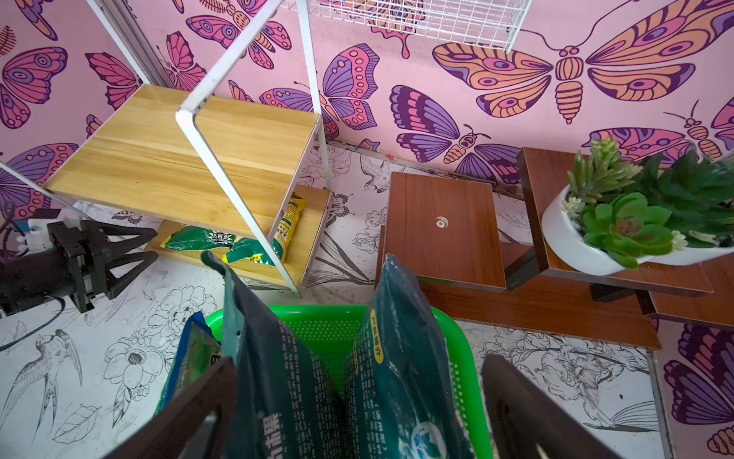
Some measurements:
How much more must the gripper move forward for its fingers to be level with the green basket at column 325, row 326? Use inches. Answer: 8 in
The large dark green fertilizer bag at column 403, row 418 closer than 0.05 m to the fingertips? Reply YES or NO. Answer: NO
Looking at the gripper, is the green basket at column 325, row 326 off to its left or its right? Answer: left
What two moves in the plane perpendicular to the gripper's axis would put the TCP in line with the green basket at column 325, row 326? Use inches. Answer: left: 2 in, down: 8 in
